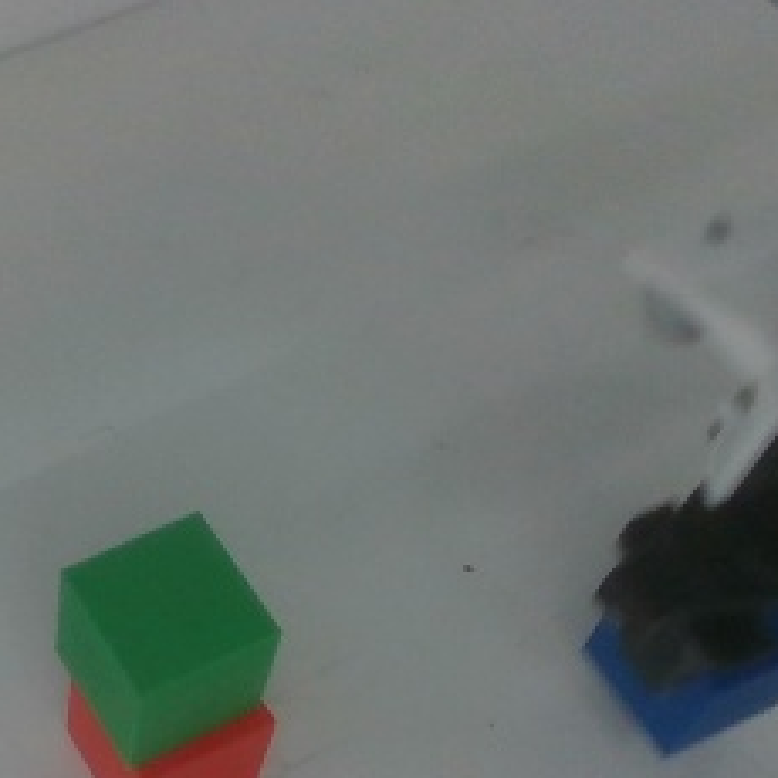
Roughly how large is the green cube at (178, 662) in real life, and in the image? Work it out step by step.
Physical size ≈ 6.4 cm
Endpoints: (120, 546), (211, 727)
Apparent size = sqrt((211 - 120)^2 + (727 - 546)^2) = 203 px
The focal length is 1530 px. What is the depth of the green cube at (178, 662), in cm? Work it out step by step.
Depth = focal length * physical size / apparent size = 1530 * 6.4 / 203 = 48.2 cm
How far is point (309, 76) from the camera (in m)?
0.75
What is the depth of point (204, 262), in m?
0.68
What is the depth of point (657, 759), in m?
0.56
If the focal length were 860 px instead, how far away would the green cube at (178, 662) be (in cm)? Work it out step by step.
Depth = focal length * physical size / apparent size = 860 * 6.4 / 203 = 27.1 cm
